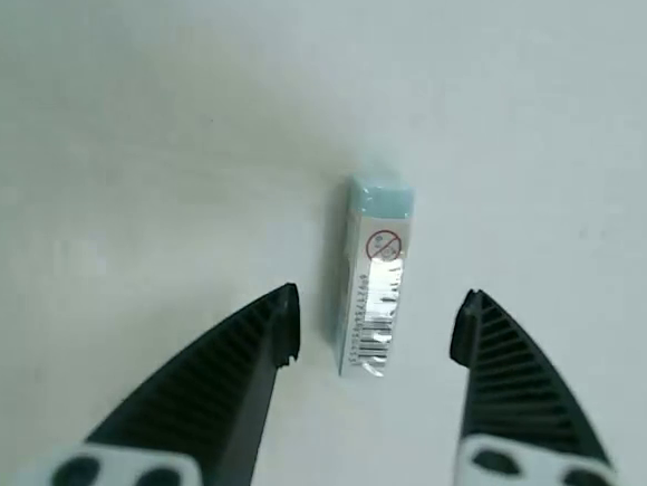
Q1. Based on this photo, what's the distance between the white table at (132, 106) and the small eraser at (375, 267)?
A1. A straight line from the white table at (132, 106) to the small eraser at (375, 267) would be 9.1cm long.

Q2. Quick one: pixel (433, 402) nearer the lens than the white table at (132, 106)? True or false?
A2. false

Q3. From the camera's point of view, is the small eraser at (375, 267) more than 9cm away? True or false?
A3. true

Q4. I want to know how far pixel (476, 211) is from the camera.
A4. The distance between the camera and pixel (476, 211) comes out to 18.0cm.

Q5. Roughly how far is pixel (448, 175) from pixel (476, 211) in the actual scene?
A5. The distance from pixel (448, 175) to pixel (476, 211) is 1.8cm.

